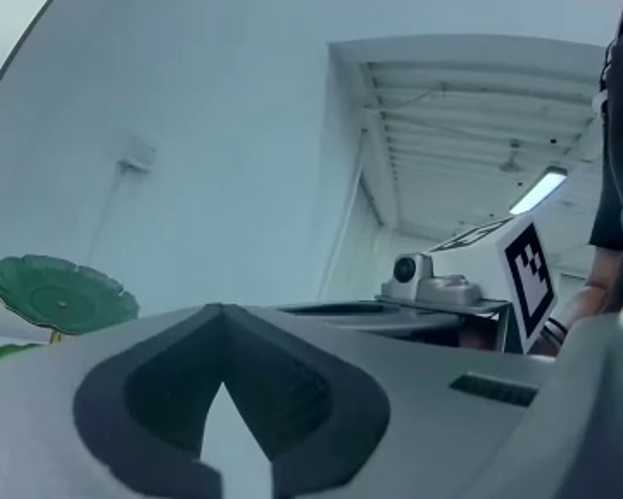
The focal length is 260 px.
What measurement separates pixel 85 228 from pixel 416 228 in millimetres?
5893

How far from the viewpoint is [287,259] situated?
1.572 metres

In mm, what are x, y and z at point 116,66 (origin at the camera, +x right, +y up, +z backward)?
(-430, 414, -382)

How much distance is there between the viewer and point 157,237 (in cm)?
68.8

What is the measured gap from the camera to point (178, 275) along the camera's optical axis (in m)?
0.819

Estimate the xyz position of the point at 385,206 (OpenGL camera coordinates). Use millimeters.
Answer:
(1274, 691, -4602)

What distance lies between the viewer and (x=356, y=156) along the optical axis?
2.382 m

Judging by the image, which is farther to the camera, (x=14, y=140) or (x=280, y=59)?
(x=280, y=59)

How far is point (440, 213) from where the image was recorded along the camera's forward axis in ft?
15.546

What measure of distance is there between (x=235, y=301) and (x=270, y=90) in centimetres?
95.8

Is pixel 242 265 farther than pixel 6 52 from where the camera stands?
Yes

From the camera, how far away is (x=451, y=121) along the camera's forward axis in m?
2.274

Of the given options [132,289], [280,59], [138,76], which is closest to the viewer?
[138,76]

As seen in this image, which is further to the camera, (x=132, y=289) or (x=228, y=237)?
(x=228, y=237)

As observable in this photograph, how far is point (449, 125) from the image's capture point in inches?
92.18

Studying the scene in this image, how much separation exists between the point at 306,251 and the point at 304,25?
137.6cm

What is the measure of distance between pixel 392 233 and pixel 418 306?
608.0cm

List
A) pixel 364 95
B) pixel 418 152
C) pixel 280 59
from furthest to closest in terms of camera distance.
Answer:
pixel 418 152, pixel 364 95, pixel 280 59

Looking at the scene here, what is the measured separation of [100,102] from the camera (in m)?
0.388

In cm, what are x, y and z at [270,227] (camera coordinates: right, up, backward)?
(-19.6, 10.6, -127.4)

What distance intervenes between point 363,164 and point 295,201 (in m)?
2.002

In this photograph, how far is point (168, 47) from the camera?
48.2 centimetres

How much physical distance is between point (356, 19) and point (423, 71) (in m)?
0.742
